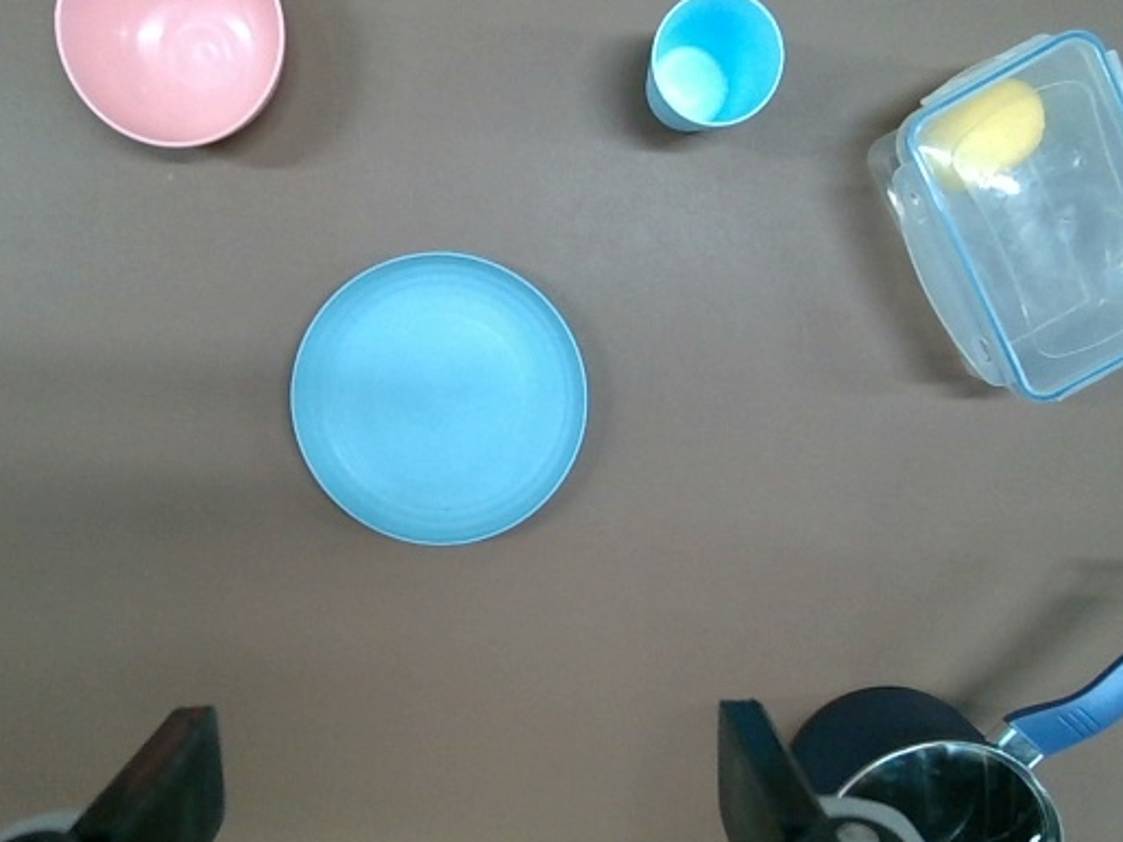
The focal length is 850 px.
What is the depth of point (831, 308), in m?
0.586
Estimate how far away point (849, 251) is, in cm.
57.9
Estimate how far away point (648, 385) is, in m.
0.592
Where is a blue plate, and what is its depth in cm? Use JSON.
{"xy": [439, 398], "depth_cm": 58.9}
